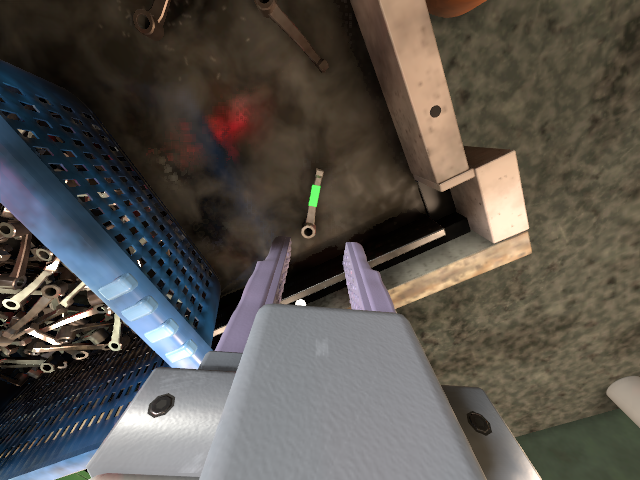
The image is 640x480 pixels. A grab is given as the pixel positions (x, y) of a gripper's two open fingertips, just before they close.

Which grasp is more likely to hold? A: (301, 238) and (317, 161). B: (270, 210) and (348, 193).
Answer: A

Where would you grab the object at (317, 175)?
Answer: [[309, 240], [319, 160]]

